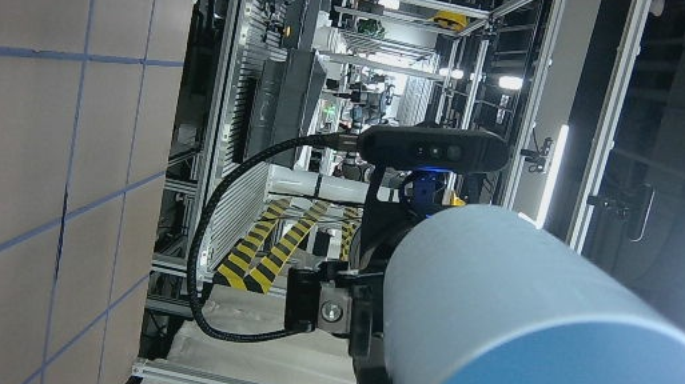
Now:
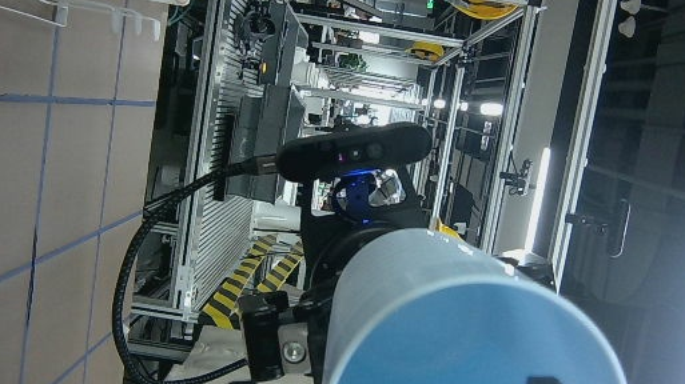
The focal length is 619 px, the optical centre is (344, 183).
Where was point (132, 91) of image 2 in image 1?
[163, 51]
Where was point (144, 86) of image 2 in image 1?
[174, 46]
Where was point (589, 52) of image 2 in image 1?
[624, 32]
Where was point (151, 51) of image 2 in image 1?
[181, 11]
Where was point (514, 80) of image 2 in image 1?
[541, 56]
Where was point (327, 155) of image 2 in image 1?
moved
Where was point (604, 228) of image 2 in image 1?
[625, 212]
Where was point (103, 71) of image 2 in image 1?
[135, 30]
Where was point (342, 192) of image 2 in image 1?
moved
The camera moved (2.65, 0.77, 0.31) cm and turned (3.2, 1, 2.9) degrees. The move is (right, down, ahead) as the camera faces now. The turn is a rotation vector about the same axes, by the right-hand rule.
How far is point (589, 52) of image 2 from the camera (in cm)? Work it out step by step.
In image 1: (624, 32)
Lens distortion: small
Without the rotation = (624, 32) rotated by (-3.2, -1, -2.9) degrees = (601, 56)
Disparity in x = 601 - 589 = 12 px
Pixels from centre = 601 - 344 = 257 px
Depth = (focal length * move right - pixels from centre * move ahead) / disparity = (619 * 2.65 - 257 * 0.31) / 12 = (1640.35 - 79.67) / 12 = 1560.68 / 12 = 130.1 cm
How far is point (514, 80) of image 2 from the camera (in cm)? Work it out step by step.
In image 1: (541, 56)
Lens distortion: small
Without the rotation = (541, 56) rotated by (-3.2, -1, -2.9) degrees = (522, 83)
Disparity in x = 522 - 514 = 8 px, too small to triangulate
Estimated depth ~ 198.4 cm
